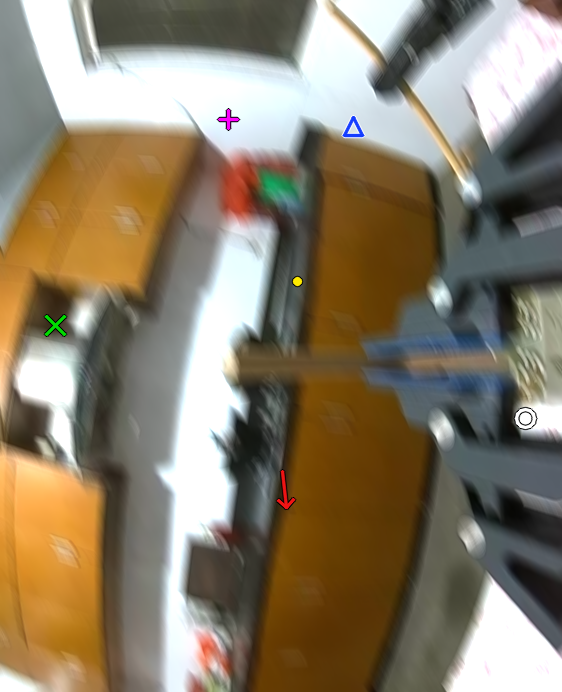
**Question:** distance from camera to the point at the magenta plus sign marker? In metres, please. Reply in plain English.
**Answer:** I'd say 1.76 m.

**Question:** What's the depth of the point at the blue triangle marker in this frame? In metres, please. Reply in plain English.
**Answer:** Its depth is about 1.68 m.

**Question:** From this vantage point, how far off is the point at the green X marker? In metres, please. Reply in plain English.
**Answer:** Close to 1.79 m.

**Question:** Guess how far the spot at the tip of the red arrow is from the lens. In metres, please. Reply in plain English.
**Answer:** Looks like 1.28 m.

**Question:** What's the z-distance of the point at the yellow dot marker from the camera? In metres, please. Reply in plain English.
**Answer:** Roughly 1.59 m from the viewpoint.

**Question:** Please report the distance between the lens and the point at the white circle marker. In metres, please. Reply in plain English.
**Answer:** It's roughly 0.37 m from the lens.

